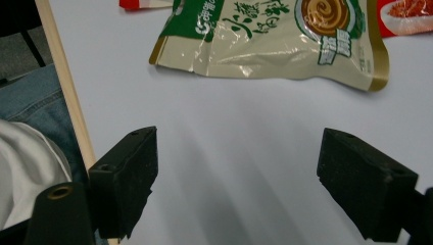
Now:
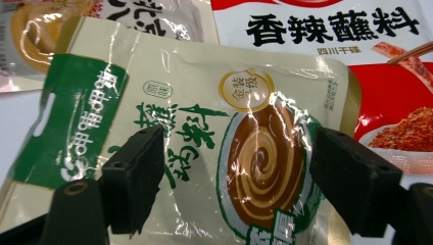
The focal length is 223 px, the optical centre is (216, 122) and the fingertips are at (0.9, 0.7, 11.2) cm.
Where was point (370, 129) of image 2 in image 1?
[386, 2]
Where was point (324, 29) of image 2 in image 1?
out of view
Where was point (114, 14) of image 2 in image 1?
out of view
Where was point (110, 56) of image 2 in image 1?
out of view
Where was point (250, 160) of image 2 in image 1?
[315, 6]
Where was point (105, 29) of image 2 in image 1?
out of view
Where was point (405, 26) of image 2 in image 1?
out of view
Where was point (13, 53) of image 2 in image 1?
out of view
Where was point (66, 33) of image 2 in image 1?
out of view
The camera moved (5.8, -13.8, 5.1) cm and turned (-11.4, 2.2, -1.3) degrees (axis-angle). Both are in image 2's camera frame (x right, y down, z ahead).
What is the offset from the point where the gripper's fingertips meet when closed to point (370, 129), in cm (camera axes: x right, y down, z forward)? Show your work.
Same point in image 1: (386, 2)
Lens distortion: small
Without the rotation = (386, 2) rotated by (11.4, -2.2, 1.3) degrees = (398, -53)
Parallax in y = -53 - 129 = -182 px
Pixels from centre = -53 - 122 = -175 px
Depth = (focal length · move down - pixels from centre · move ahead) / parallax = (223 · (-13.8) - (-175) · 5.1) / (-182) = (-3077.4 - (-892.5)) / (-182) = -2184.9 / (-182) = 12.0 cm
Right of the camera = (x - centre x) · depth / focal length = (370 - 216) · 12.0 / 223 = 8.3 cm
Down from the camera = (y - centre y) · depth / focal length = (129 - 122) · 12.0 / 223 = 0.4 cm
Offset = (right, down, depth) - fingertips = (8.3, 0.4, 12.0) - (0.9, 0.7, 11.2) = (7.4, -0.3, 0.8) cm
Is that point where the fingertips would close? no
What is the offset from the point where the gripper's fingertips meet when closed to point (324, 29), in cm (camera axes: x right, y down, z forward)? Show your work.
Same point in image 1: out of view, so can't triangulate
Depth ≈ 14.7 cm
Right of the camera = (x - centre x) · depth / focal length = (324 - 216) · 14.7 / 223 = 7.1 cm
Down from the camera = (y - centre y) · depth / focal length = (29 - 122) · 14.7 / 223 = -6.1 cm
Offset = (right, down, depth) - fingertips = (7.1, -6.1, 14.7) - (0.9, 0.7, 11.2) = (6.2, -6.8, 3.5) cm
Is that point where the fingertips would close? no
